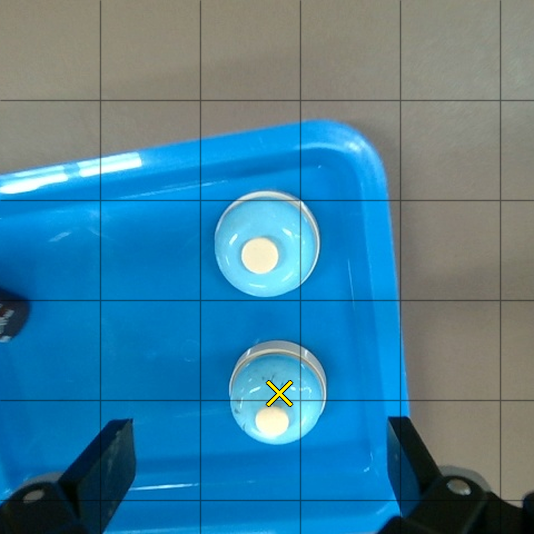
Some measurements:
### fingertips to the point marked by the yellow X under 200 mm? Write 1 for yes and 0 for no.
1

